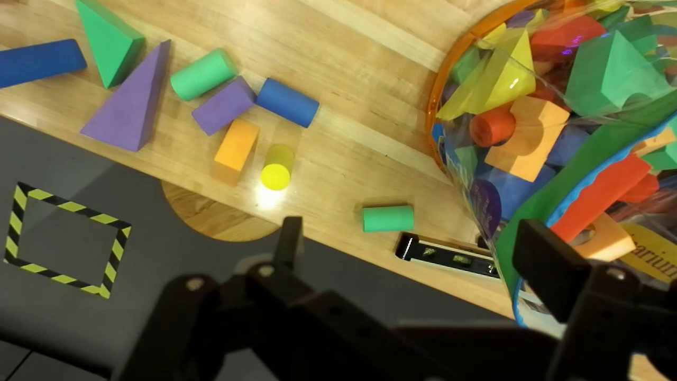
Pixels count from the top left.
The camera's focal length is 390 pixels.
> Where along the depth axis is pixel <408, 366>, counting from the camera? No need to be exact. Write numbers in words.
Seven centimetres.
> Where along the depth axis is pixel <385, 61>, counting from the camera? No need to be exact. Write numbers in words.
Fifty-one centimetres.
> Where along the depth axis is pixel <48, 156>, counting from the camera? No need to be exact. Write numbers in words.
One hundred fifty-five centimetres.
